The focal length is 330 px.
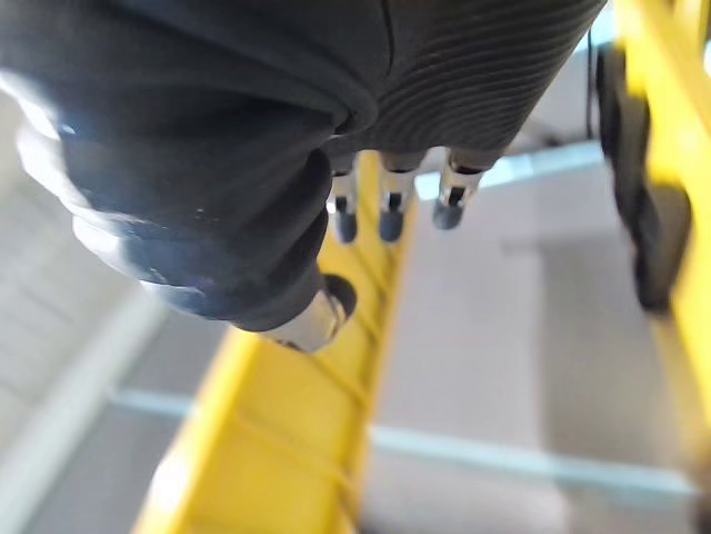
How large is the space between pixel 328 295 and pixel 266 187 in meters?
0.059

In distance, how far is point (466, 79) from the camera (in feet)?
0.228

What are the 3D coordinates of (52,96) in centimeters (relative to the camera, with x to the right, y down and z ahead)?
(-3.3, -2.1, 3.8)

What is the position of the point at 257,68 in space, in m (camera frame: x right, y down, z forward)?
(-0.012, -0.028, 0.045)

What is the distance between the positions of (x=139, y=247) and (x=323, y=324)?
0.220 feet

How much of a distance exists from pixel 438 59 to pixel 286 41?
3.4 centimetres

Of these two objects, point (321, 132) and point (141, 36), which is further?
point (321, 132)

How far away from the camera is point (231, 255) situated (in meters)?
0.067

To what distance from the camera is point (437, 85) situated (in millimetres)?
70

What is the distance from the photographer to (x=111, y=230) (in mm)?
57

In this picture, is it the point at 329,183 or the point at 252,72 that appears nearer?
the point at 252,72

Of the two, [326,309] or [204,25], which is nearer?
[204,25]

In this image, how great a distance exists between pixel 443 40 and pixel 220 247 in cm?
5.5

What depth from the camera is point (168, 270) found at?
0.064m

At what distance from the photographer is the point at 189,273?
0.066 m

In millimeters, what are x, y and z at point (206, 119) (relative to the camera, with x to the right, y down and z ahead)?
(-19, -22, 46)

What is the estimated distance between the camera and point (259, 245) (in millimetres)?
68

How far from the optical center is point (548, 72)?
0.073m

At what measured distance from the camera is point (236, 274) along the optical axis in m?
0.072

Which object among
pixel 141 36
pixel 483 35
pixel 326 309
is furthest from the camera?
pixel 326 309

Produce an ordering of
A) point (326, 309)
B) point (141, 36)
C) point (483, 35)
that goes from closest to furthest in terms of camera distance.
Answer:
point (141, 36) < point (483, 35) < point (326, 309)

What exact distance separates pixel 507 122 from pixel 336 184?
0.068 metres
